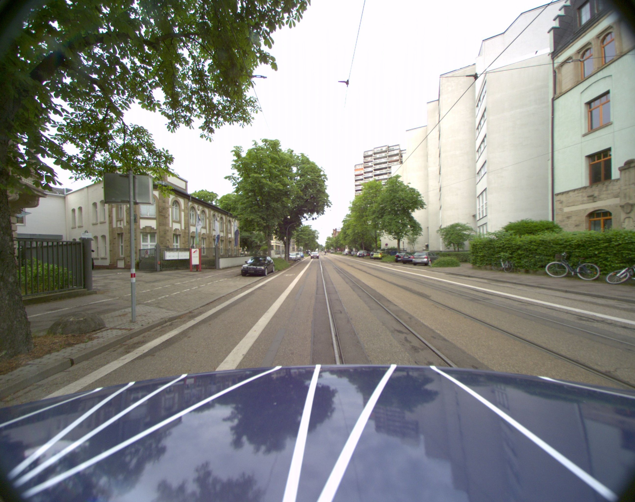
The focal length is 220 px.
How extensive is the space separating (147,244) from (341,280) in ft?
63.2

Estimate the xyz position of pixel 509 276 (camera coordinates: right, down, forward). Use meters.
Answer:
(10.48, 1.25, 12.27)

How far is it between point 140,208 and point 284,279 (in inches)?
383

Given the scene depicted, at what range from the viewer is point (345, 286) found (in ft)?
33.6

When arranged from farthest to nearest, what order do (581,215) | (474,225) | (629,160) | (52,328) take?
(474,225), (581,215), (629,160), (52,328)

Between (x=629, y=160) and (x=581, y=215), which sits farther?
(x=581, y=215)

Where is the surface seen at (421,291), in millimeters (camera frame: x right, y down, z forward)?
(3993, 1477, 8697)

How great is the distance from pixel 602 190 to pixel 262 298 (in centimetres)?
2079

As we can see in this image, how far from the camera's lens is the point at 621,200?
11239 millimetres

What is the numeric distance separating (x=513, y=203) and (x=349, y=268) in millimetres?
17603

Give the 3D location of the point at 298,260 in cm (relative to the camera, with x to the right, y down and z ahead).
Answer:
(-379, 123, 4099)

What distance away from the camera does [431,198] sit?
3649cm

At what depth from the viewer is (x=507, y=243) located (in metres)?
13.4

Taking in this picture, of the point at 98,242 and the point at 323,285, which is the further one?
the point at 98,242

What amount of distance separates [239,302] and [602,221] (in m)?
21.6

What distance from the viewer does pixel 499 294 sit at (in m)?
8.23

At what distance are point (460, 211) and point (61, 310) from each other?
36.3m

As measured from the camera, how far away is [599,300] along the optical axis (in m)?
6.88

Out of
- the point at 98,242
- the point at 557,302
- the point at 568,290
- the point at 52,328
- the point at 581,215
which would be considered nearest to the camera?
the point at 52,328

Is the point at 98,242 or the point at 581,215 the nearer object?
the point at 581,215

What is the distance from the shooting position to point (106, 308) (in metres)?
6.88

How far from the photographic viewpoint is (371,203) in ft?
143

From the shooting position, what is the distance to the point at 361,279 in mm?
12440
